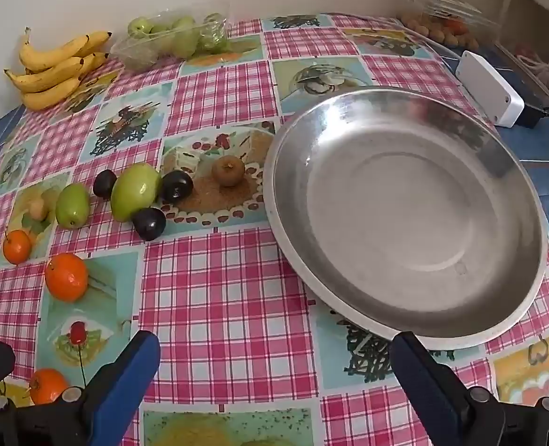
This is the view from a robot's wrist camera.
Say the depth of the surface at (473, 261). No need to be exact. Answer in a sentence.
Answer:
The depth is 7 in.
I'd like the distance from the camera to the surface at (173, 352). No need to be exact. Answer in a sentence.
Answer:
It's 7 in away.
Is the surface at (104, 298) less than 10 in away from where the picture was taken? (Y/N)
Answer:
Y
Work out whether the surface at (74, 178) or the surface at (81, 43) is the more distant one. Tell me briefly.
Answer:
Looks like the surface at (81, 43).
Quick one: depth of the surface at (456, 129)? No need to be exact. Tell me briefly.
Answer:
Around 9 in.
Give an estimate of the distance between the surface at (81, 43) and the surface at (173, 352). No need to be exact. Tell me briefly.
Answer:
Straight line: 21 in.
